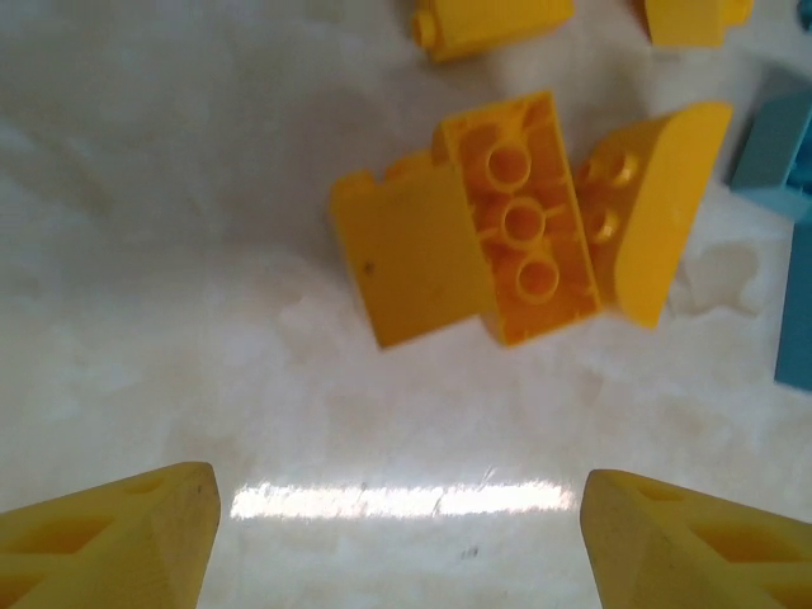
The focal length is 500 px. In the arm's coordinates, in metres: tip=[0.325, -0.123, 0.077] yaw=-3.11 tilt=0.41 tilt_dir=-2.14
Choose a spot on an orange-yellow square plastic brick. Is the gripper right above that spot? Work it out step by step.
Orange-yellow square plastic brick: pixel (452, 28)
Where the gripper would land: (352, 394)
Error right in the picture ≈ 0.024 m
Error up in the picture ≈ 0.103 m
Picture right, in the arm's axes = (cos(yaw), sin(yaw)) = (cos(-3.11), sin(-3.11)) = (-1.000, -0.032)
Picture up, in the arm's axes = (-sin(yaw), cos(yaw)) = (0.032, -1.000)
Move = error right × picture right + error up × picture up = 0.024 × (-1.000, -0.032) + 0.103 × (0.032, -1.000) = (-0.021, -0.104) m
Goal = tip + move = (0.325, -0.123) + (-0.021, -0.104) = (0.304, -0.227) m
Distance to move = √((-0.021)² + (-0.104)²) = 0.106 m
Lined up (within 0.02 m)? 0.106 ≥ 0.02, so no
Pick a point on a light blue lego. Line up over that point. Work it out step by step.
Light blue lego: pixel (774, 171)
Where the gripper would land: (352, 394)
Error right in the picture ≈ 0.126 m
Error up in the picture ≈ 0.070 m
Picture right, in the arm's axes = (cos(yaw), sin(yaw)) = (cos(-3.11), sin(-3.11)) = (-1.000, -0.032)
Picture up, in the arm's axes = (-sin(yaw), cos(yaw)) = (0.032, -1.000)
Move = error right × picture right + error up × picture up = 0.126 × (-1.000, -0.032) + 0.070 × (0.032, -1.000) = (-0.124, -0.074) m
Goal = tip + move = (0.325, -0.123) + (-0.124, -0.074) = (0.201, -0.197) m
Distance to move = √((-0.124)² + (-0.074)²) = 0.144 m
Lined up to begin with (within 0.02 m)? 0.144 ≥ 0.02, so no
